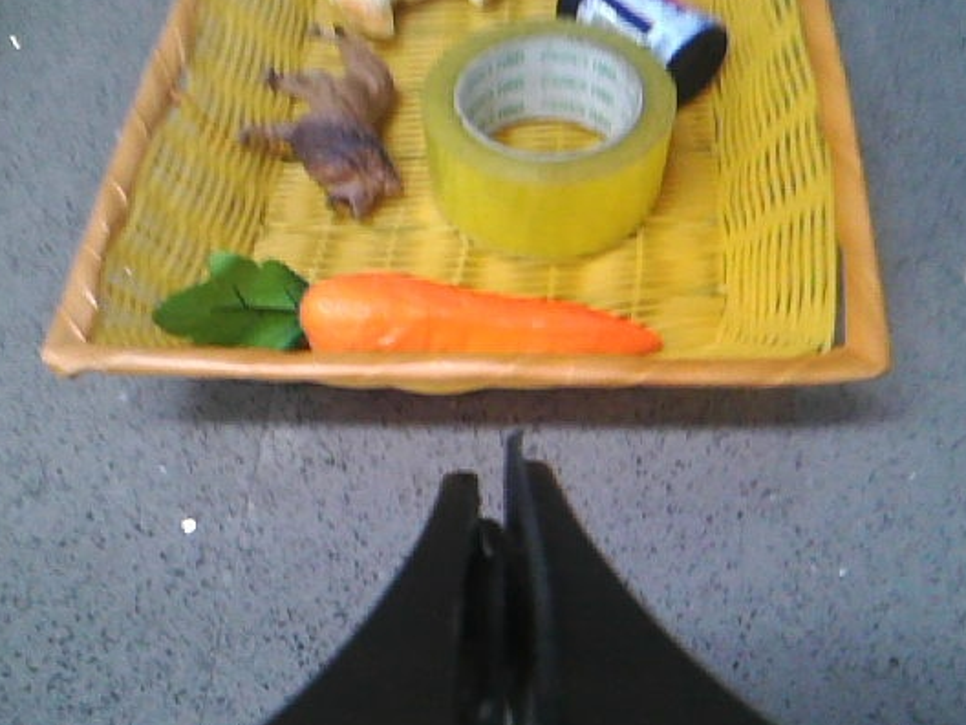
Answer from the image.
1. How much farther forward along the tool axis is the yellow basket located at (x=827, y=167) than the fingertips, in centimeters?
Approximately 25.2 centimeters.
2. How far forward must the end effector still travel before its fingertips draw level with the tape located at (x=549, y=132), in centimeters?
Approximately 34.9 centimeters.
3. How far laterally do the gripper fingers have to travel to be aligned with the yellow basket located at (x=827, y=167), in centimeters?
13.0 centimeters right.
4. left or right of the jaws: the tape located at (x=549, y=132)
Right.
